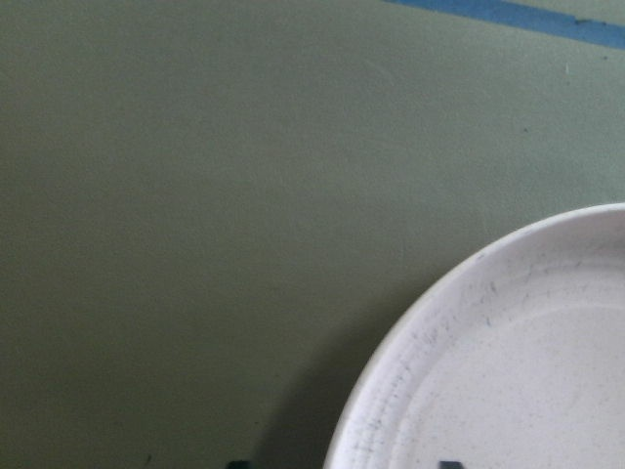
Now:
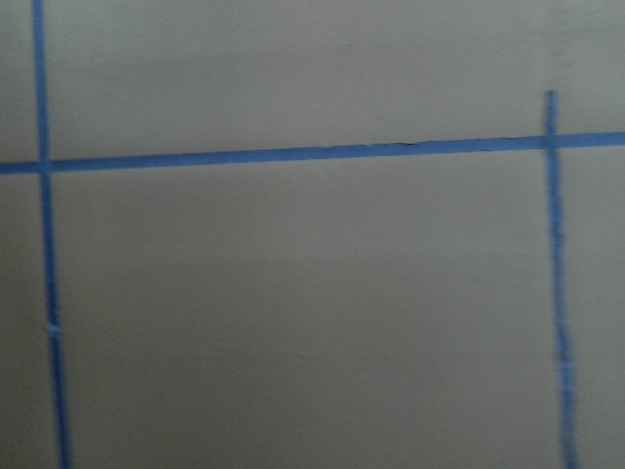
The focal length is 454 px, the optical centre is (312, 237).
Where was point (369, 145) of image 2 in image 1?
out of view
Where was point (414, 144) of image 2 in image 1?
out of view
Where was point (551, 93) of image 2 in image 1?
out of view
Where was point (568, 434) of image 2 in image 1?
out of view
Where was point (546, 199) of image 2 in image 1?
out of view
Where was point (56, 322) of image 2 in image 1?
out of view
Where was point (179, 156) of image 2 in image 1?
out of view
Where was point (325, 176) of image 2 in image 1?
[563, 70]
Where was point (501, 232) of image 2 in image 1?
out of view
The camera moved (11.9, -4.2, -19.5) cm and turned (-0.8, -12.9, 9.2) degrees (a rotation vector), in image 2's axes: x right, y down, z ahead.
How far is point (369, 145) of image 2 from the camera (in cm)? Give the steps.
In image 1: out of view, so can't triangulate
Depth by eye ~ 35.0 cm
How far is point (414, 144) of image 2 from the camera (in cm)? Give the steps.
In image 1: out of view, so can't triangulate
Depth by eye ~ 34.7 cm
